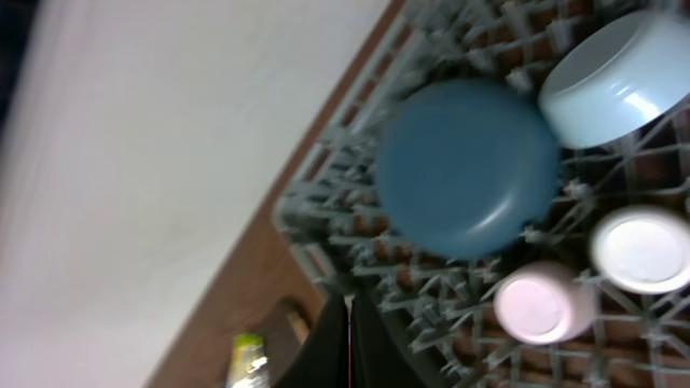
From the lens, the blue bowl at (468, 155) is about 33.5 centimeters away.
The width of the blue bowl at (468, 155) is 18.0 centimeters.
